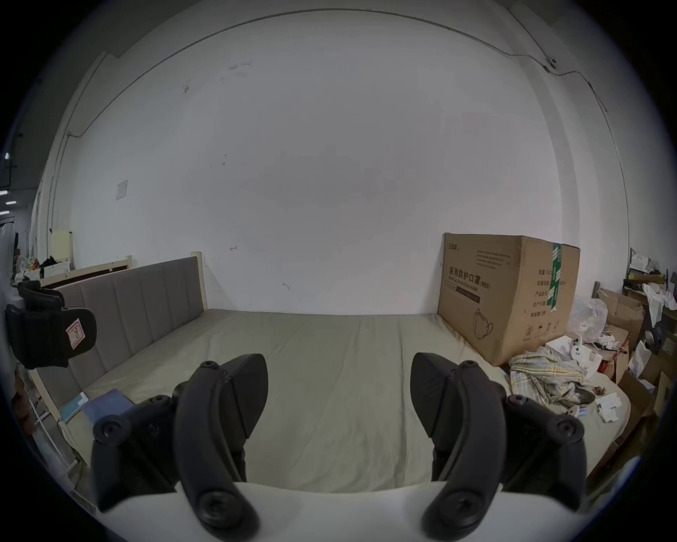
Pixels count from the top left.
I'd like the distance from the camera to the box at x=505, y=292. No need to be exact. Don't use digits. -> fifty-six centimetres
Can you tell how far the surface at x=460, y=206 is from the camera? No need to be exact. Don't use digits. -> one hundred four centimetres
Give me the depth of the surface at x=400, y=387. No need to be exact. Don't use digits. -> fifty-three centimetres
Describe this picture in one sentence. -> A wide-angle view past two black gripper fingers shows a bed with a grey padded headboard, a mostly clear beige sheet, and a large cardboard box beside some crumpled cloth, against a plain white wall.
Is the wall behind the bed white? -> Yes, the wall behind the bed is white.
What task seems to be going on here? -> Unclear; the gripper isn't holding anything.
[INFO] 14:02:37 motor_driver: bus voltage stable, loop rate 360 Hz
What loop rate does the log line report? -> The log line reports a loop rate of 360 Hz.
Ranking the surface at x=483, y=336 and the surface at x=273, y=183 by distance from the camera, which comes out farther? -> the surface at x=273, y=183
